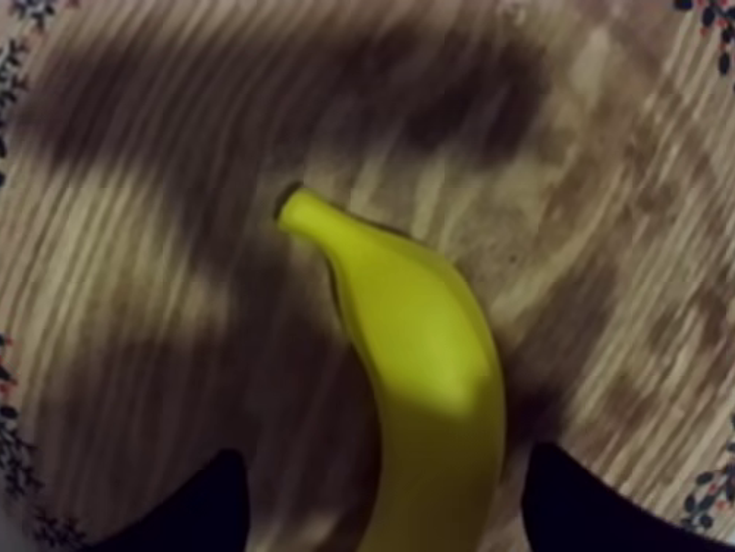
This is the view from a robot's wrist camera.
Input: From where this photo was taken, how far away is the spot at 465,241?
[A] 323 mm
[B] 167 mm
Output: B
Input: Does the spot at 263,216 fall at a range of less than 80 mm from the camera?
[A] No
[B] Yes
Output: A
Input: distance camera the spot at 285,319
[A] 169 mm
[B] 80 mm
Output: A
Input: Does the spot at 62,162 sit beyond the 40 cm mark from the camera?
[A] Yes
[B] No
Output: B
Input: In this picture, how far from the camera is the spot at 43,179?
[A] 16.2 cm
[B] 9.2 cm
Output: A
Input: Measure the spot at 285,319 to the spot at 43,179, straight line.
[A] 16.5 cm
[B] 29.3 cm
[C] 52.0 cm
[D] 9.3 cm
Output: D
